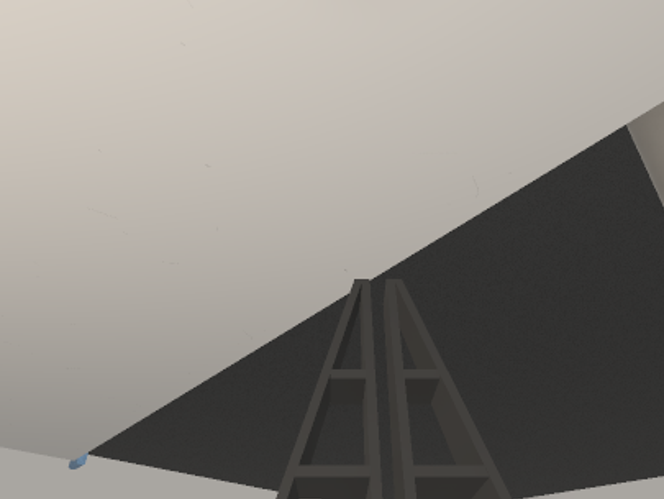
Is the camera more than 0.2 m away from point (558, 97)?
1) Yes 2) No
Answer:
1) Yes
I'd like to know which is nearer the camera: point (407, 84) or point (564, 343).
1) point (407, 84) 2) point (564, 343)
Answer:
1) point (407, 84)
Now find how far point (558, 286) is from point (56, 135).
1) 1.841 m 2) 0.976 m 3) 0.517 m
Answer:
1) 1.841 m
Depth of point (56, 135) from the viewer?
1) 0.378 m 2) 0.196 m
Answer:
1) 0.378 m
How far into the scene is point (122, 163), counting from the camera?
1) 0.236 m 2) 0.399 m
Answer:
2) 0.399 m
